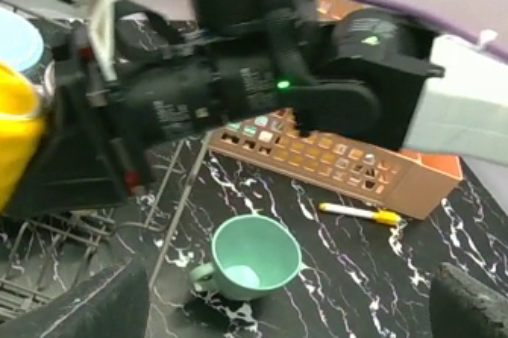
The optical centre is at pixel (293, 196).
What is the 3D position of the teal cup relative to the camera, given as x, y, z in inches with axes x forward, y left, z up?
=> (24.7, 1.6, -2.4)
